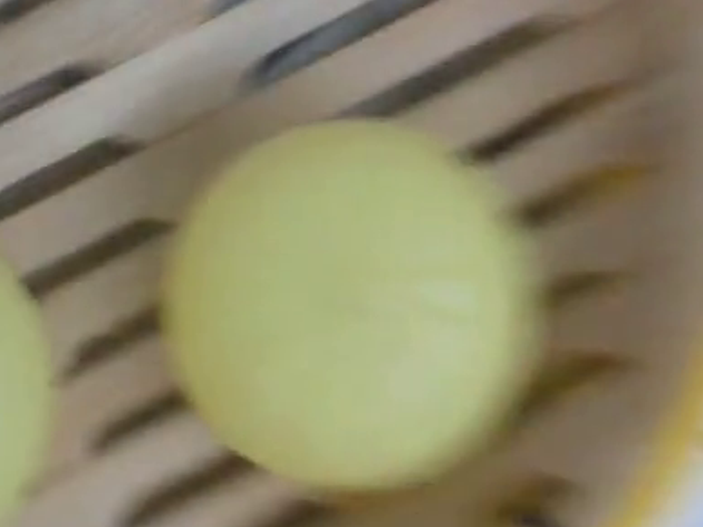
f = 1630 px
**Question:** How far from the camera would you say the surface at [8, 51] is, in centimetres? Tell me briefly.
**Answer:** 25.0 cm, roughly.

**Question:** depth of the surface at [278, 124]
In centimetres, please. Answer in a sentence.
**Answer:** The surface at [278, 124] sits about 25.9 cm away.

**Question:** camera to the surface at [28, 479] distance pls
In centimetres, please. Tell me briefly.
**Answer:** 23.5 cm, roughly.

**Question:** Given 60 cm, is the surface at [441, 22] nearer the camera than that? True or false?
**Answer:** True

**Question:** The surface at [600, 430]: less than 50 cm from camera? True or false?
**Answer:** True

